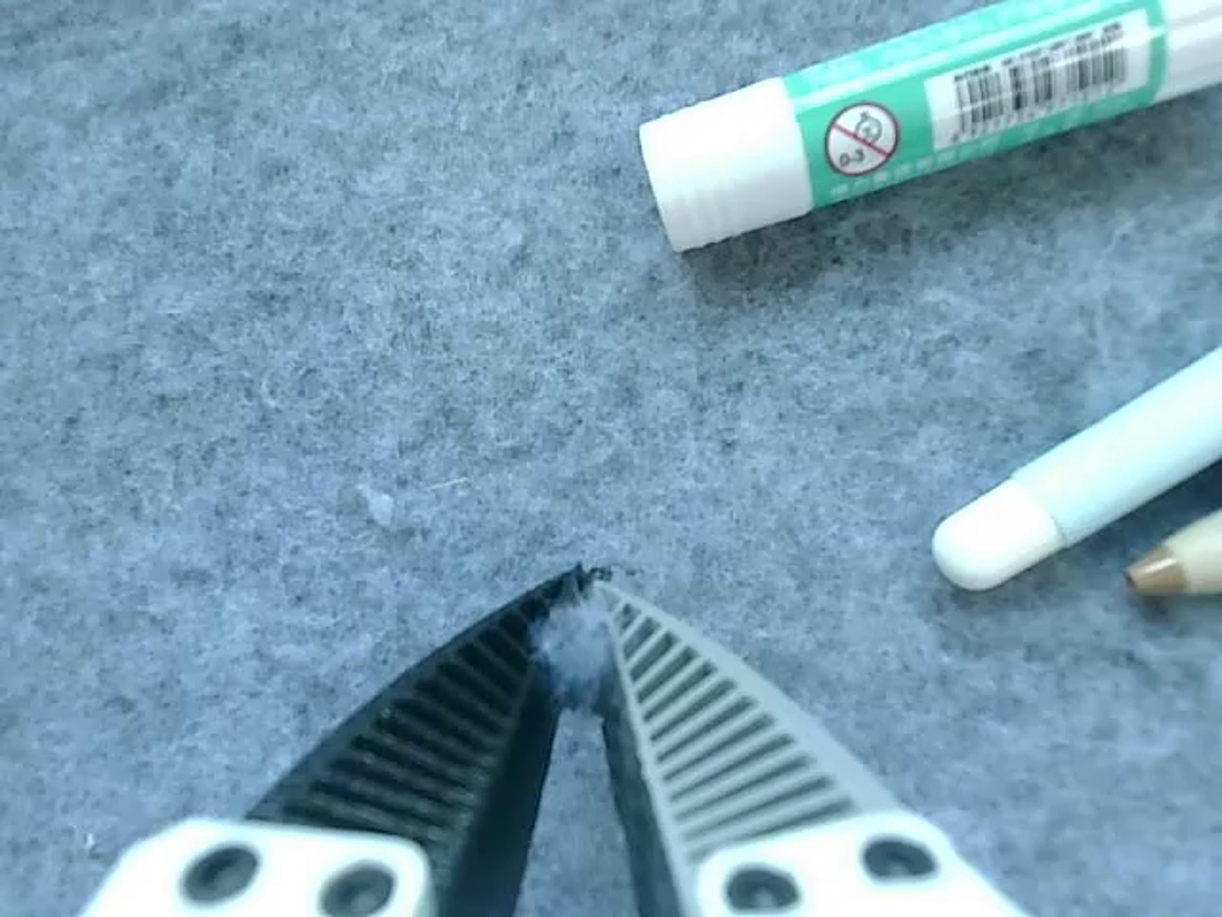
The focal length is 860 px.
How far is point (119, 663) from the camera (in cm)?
15.6
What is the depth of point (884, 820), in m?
0.077
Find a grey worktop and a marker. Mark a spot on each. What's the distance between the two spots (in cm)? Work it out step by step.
Grey worktop: at (289, 287), depth ≈ 15.2 cm
Marker: at (1079, 488), depth ≈ 11.5 cm
Difference across the image ≈ 12.3 cm
Depth difference = 15.2 - 11.5 = 3.7 cm
Total distance = √(difference across the image² + depth difference²) = √(12.3² + 3.7²) = 12.8 cm
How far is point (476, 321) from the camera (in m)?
0.144
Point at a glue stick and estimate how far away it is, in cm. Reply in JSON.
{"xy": [917, 115], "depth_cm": 11.9}
